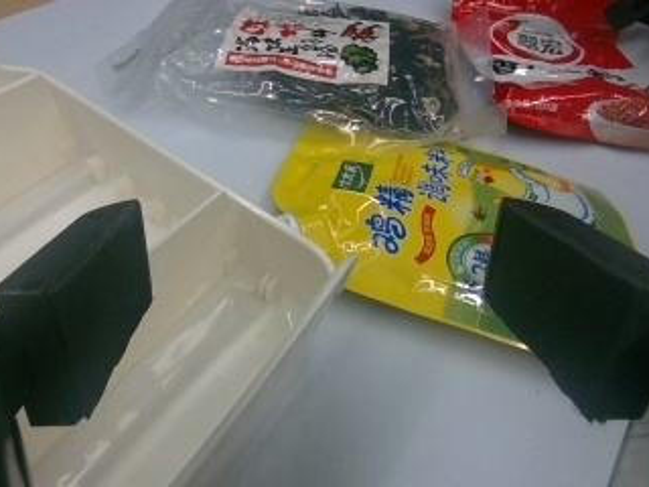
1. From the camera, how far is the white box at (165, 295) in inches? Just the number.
7.3
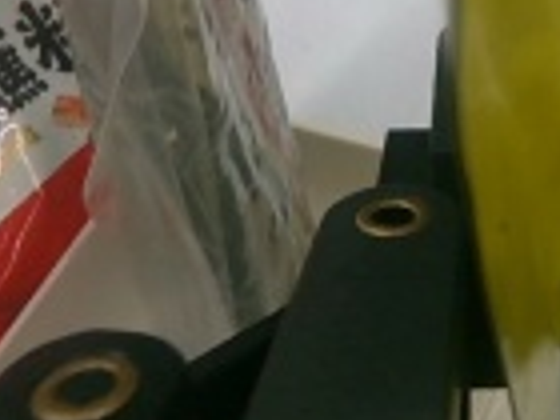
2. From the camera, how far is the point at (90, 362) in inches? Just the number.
2.8
